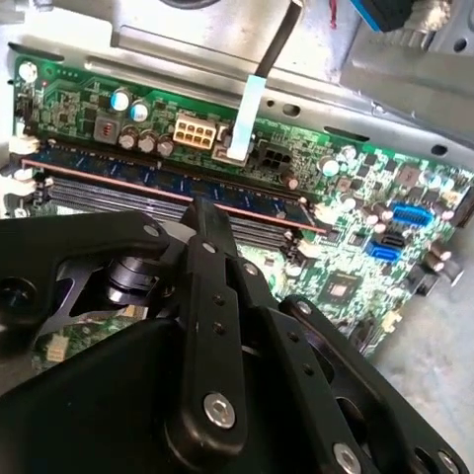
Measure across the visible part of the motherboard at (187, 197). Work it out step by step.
Physical size ≈ 23.5 cm
Edge pixels: (27, 154), (461, 273)
Apparent size = √((461 − 27)² + (273 − 154)²) = 450 px
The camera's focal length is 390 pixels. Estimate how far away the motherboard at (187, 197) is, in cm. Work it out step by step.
Distance = focal length × physical size ÷ apparent size = 390 × 23.5 ÷ 450 = 20.4 cm
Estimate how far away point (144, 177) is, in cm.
17.4
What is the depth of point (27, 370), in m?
0.068
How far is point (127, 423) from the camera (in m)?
0.061
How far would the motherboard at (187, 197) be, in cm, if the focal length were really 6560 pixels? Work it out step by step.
Distance = focal length × physical size ÷ apparent size = 6560 × 23.5 ÷ 450 = 342.6 cm
